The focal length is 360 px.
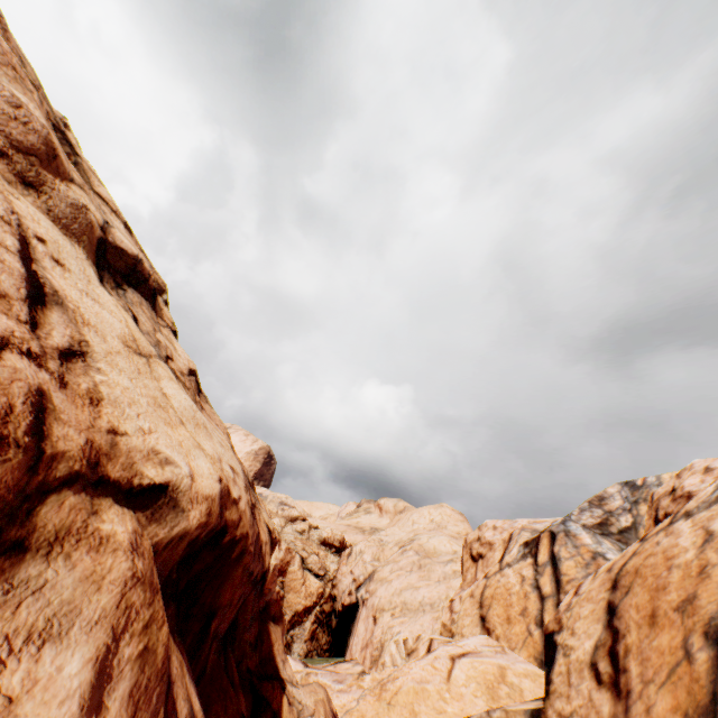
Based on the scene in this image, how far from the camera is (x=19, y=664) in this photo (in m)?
2.67

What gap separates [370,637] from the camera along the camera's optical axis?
23406 mm

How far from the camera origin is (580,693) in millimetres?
8477

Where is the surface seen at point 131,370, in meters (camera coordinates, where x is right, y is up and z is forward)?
(-3.71, -0.19, 5.86)

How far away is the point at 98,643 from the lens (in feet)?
10.7

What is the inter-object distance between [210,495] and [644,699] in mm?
8714

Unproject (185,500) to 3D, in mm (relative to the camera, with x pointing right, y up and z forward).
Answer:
(-2525, -2068, 5230)

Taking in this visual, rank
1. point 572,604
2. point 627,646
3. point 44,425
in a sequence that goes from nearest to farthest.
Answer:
point 44,425, point 627,646, point 572,604

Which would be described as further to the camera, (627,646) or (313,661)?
(313,661)

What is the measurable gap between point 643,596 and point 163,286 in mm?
15791

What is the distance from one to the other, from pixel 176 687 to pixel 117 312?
19.1 feet

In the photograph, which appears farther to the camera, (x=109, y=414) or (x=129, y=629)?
(x=109, y=414)

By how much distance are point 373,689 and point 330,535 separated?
70.4ft

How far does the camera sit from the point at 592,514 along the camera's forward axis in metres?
18.8

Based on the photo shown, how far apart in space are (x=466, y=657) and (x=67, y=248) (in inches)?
821

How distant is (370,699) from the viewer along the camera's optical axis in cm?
1602

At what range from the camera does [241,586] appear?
308 inches

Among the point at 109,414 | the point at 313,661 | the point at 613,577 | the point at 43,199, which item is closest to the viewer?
the point at 109,414

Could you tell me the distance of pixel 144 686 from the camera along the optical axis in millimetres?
3584

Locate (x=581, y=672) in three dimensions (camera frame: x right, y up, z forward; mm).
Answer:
(5476, -7711, 8828)

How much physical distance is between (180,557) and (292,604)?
31.2 m

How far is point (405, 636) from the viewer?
21.5m

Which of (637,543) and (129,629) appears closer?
(129,629)
